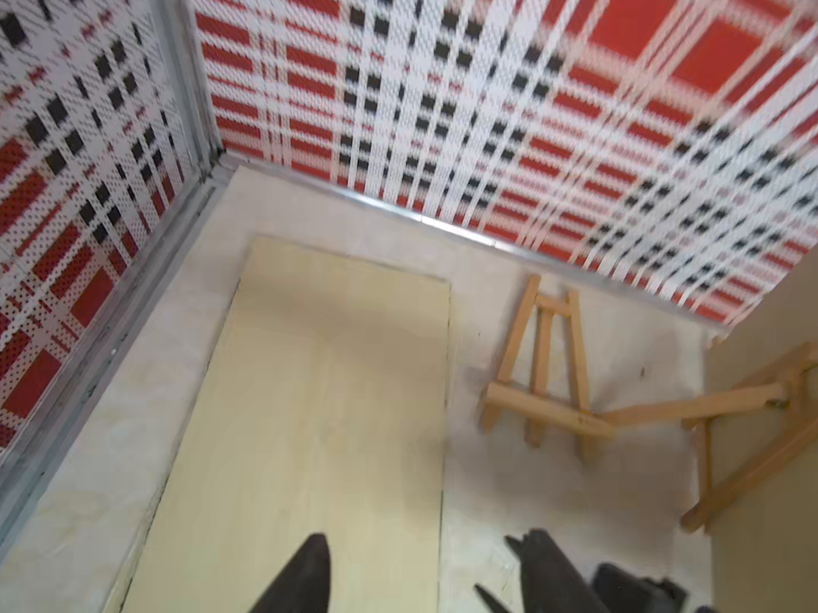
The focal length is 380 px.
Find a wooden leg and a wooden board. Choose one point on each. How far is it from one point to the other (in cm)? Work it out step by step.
Wooden leg: at (489, 417), depth ≈ 52.7 cm
Wooden board: at (314, 441), depth ≈ 45.4 cm
Difference across the image ≈ 21.9 cm
Depth difference = 52.7 - 45.4 = 7.3 cm
Straight-line distance = √(difference across the image² + depth difference²) = √(21.9² + 7.3²) = 23.1 cm
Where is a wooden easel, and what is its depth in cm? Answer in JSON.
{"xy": [773, 389], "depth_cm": 39.8}
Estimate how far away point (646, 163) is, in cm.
57.9
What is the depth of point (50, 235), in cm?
40.1
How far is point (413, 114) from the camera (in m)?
0.56
